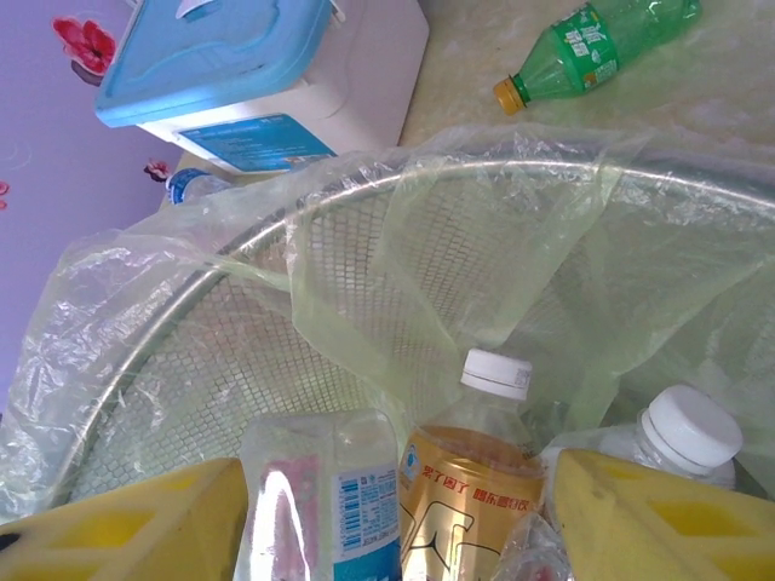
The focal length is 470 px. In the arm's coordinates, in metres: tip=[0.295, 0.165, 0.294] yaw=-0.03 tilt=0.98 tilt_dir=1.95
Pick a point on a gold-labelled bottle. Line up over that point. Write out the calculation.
Gold-labelled bottle: at (471, 484)
Where the gripper would land: (543, 486)
Error right in the picture ≈ -0.029 m
Error up in the picture ≈ 0.002 m
Picture right, in the arm's axes = (cos(yaw), sin(yaw)) = (cos(-0.03), sin(-0.03)) = (1.000, -0.030)
Picture up, in the arm's axes = (-sin(yaw), cos(yaw)) = (0.030, 1.000)
Move = error right · picture right + error up · picture up = -0.029 · (1.000, -0.030) + 0.002 · (0.030, 1.000) = (-0.029, 0.003) m
Goal = tip + move = (0.295, 0.165) + (-0.029, 0.003) = (0.266, 0.168) m
Length of the move = √((-0.029)² + 0.003²) = 0.029 m
Lined up before moving (within 0.02 m)? 0.029 ≥ 0.02, so no
